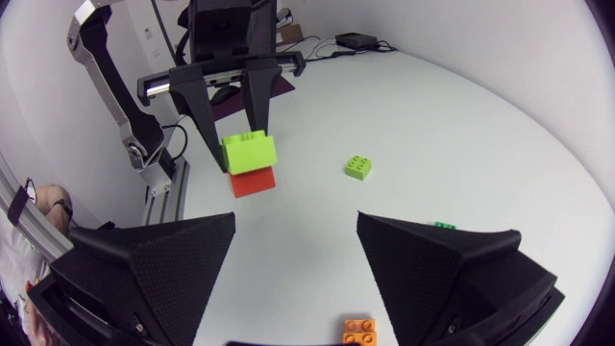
Question: depth of the red brick seen at (x=252, y=181)
Round it. Don't use digits.
Answer: fifteen centimetres

Question: Now determine: the surface at (x=451, y=179) or the surface at (x=174, y=30), which is farther from the camera?
Answer: the surface at (x=174, y=30)

Question: What's the length of the vector from the red brick seen at (x=252, y=181) to the small lime brick seen at (x=358, y=167)? Round it. Don't use digits.
Answer: twenty-two centimetres

Question: Find the real distance, not the image one, between the lime-green brick seen at (x=248, y=152) and the surface at (x=159, y=44). Round it. Don't use digits.
Answer: two hundred ninety-nine centimetres

Question: Find the depth of the small lime brick seen at (x=358, y=167). Round it. Don't use digits.
Answer: thirty-three centimetres

Question: From where this photo was taken, how far away is the lime-green brick seen at (x=248, y=152)? Round it. Don't use digits.
Answer: thirteen centimetres

Question: Is the surface at (x=251, y=225) farther from the camera than the surface at (x=159, y=44)?
Answer: no

